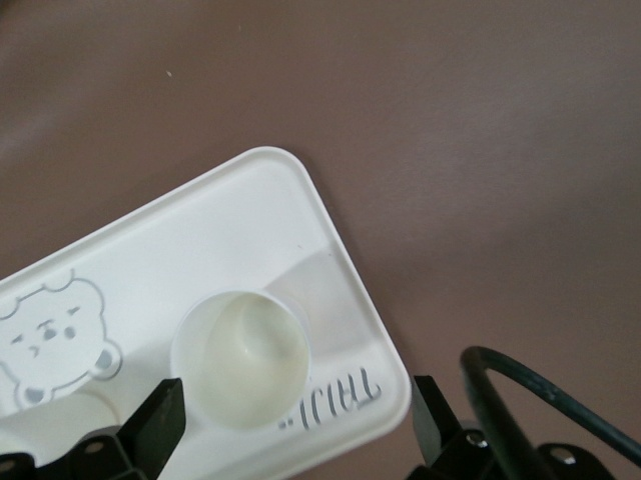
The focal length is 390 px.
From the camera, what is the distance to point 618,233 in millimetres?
271

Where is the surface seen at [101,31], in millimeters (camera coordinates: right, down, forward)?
(-175, -166, 303)

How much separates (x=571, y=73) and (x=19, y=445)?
43.8cm

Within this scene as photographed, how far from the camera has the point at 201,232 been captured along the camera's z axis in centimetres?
29.1

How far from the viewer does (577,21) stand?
0.908 ft

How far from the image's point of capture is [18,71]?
307 millimetres

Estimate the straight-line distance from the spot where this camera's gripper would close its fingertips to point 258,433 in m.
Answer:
0.15

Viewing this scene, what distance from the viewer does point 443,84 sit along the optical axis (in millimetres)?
283

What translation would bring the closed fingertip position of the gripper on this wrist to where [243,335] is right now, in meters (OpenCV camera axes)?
(-0.048, 0.010, 0.123)

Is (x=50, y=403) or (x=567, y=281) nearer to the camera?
(x=567, y=281)

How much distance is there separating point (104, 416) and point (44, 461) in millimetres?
66

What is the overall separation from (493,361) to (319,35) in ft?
0.87

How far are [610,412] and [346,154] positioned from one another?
10.25 inches

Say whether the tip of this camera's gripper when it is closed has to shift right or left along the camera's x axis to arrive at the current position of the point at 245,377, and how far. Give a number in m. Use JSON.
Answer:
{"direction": "left", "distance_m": 0.045}

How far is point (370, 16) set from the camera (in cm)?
28.8

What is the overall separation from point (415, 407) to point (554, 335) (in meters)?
0.18

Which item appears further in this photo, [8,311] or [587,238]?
[8,311]

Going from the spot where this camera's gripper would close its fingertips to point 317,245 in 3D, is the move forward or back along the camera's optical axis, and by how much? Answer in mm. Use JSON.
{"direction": "forward", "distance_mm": 121}

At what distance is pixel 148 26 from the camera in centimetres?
30.1

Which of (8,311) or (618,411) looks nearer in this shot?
(618,411)

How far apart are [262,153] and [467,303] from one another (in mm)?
183

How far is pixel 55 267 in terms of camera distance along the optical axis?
0.984ft

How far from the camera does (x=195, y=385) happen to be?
233 mm

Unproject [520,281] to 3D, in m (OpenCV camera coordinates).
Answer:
(0.141, 0.029, 0.275)

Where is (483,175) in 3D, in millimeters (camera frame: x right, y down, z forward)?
(116, -48, 279)
